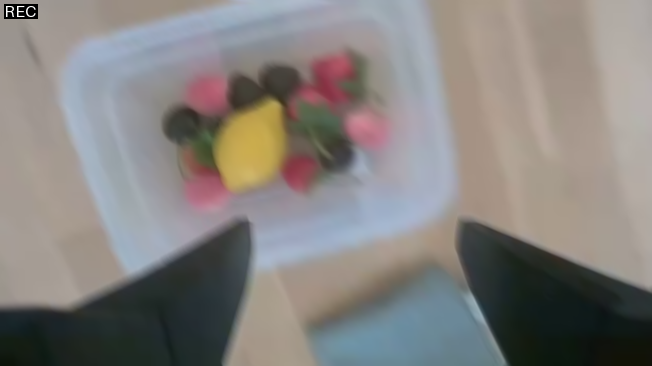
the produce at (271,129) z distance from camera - 0.20 m
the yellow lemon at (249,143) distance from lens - 0.20 m
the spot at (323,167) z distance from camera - 0.23 m
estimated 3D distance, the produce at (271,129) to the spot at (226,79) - 0.06 m
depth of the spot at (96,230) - 0.24 m
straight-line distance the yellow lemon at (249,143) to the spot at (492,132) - 0.18 m
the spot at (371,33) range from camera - 0.24 m
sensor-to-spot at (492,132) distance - 0.25 m
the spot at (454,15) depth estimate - 0.24 m
